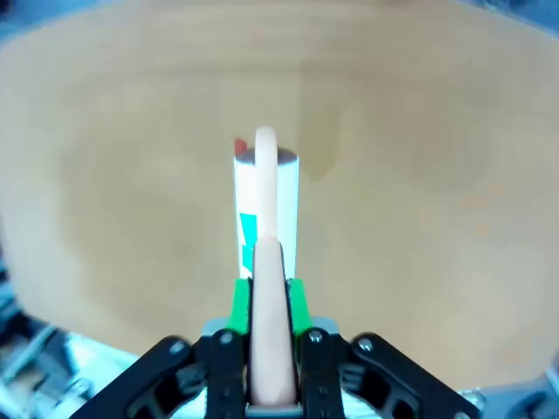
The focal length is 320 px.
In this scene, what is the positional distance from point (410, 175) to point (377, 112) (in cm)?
8.3

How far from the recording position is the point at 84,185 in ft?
1.424

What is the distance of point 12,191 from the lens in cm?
47.9

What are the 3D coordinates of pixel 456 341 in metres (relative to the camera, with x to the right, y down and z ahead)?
(0.276, 0.196, 0.412)

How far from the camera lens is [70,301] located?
1.768 ft

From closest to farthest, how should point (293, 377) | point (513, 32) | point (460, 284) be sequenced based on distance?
point (293, 377) < point (513, 32) < point (460, 284)

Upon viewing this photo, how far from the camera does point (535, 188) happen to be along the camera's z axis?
313 millimetres

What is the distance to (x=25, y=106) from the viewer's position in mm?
411

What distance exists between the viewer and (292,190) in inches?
7.23

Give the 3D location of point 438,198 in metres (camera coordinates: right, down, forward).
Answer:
(0.190, -0.021, 0.346)

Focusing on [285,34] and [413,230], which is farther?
[413,230]

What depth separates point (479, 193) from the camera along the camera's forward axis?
0.333 metres

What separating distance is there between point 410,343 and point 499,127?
13.02 inches

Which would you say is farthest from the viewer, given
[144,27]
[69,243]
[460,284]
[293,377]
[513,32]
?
[69,243]

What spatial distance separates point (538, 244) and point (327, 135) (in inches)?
13.33

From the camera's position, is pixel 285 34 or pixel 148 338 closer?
pixel 285 34

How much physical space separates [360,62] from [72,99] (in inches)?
16.39

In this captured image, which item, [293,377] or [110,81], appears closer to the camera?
[293,377]

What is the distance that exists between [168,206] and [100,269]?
0.203 metres

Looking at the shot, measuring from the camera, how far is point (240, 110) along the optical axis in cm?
35.3

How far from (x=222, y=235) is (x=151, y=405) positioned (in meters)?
0.333

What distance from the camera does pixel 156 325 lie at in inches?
19.68

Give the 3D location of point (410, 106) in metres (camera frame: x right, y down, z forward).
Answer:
(0.145, -0.122, 0.315)
